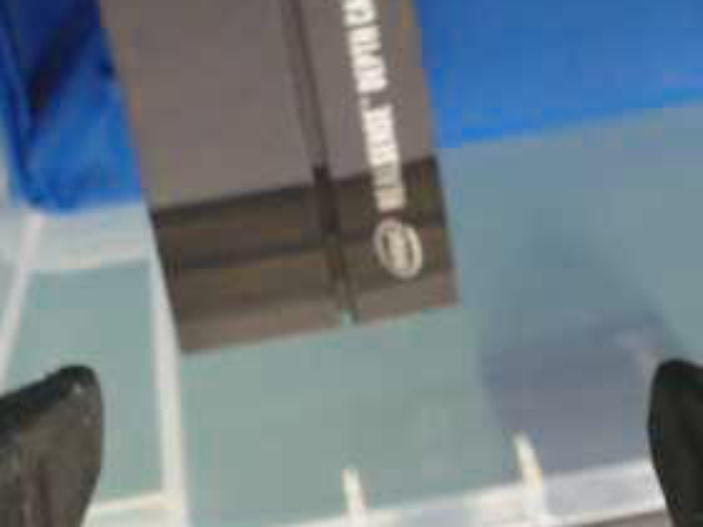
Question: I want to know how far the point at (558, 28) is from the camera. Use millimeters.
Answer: 385mm

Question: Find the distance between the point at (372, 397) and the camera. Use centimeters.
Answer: 30.9cm

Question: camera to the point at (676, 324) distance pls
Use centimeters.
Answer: 31.9cm

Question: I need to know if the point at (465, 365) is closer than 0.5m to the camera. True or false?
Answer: True

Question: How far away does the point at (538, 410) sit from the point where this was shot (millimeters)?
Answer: 298mm

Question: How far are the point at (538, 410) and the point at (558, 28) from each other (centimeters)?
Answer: 12.1cm

